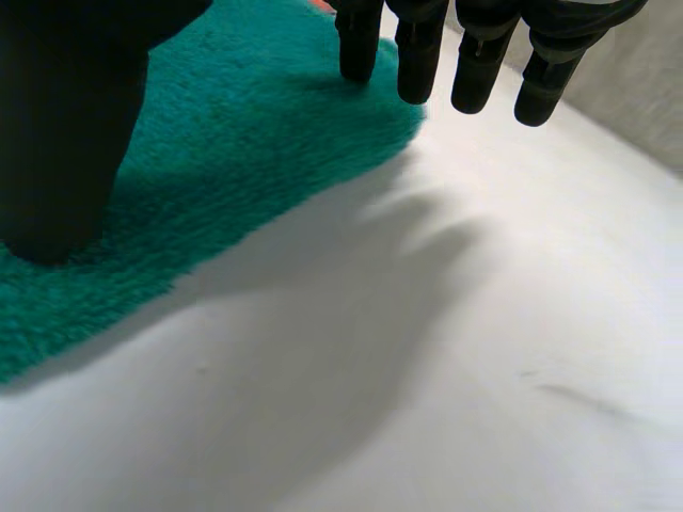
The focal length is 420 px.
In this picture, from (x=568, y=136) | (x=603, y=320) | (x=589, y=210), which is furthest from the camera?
(x=568, y=136)

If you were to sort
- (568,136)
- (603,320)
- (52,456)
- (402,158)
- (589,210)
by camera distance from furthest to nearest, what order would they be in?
(568,136), (589,210), (402,158), (603,320), (52,456)

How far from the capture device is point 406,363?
0.448 ft

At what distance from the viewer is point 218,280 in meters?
0.136

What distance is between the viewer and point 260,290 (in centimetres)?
13.8

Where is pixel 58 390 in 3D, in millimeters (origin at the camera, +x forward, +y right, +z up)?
(101, -68, -34)

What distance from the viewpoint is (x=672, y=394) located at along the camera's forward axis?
0.582ft

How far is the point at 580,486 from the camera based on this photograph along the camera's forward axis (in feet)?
0.416

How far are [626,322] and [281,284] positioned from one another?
17.6cm

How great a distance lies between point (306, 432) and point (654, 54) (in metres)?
0.627

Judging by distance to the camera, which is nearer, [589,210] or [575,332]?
[575,332]

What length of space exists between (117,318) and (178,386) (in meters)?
0.028

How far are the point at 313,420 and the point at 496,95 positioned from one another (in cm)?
43.0

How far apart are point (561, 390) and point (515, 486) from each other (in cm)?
5.0

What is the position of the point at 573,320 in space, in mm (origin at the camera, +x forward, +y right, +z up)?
(189, 107, -31)

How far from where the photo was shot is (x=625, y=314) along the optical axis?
0.211 meters

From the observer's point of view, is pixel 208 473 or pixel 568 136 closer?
pixel 208 473

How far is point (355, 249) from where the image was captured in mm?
169

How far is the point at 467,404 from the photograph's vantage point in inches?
5.26

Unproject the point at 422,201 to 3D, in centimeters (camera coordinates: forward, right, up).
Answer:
(21.4, 4.3, 2.6)

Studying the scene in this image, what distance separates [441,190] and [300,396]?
0.152 m

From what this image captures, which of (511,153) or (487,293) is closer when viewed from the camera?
(487,293)

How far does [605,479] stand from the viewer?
132 millimetres
